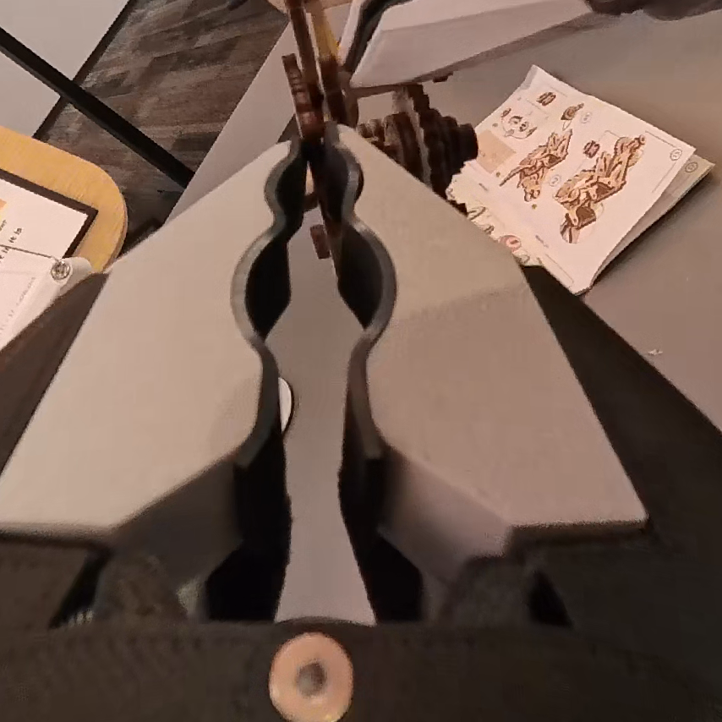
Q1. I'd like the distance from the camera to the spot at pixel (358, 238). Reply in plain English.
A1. Along the camera's viewing axis, the spot at pixel (358, 238) is 10.0 cm out.

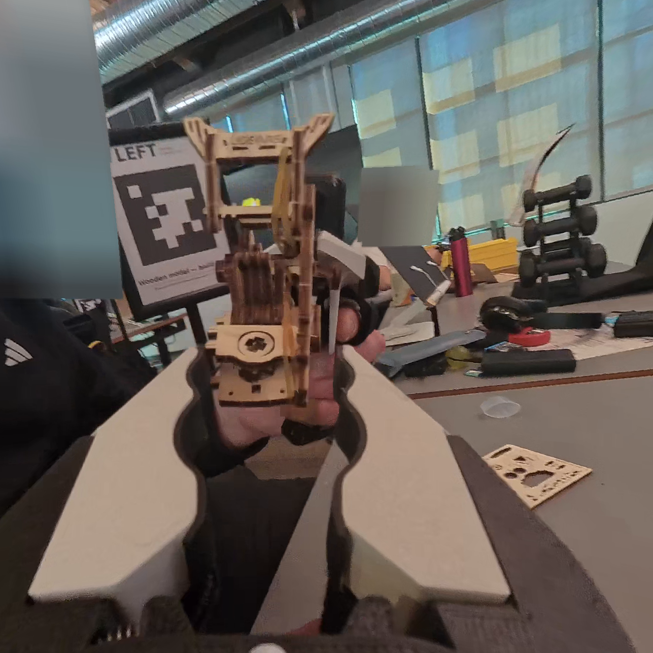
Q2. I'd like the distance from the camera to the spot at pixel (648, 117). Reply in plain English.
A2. Along the camera's viewing axis, the spot at pixel (648, 117) is 461.6 cm out.

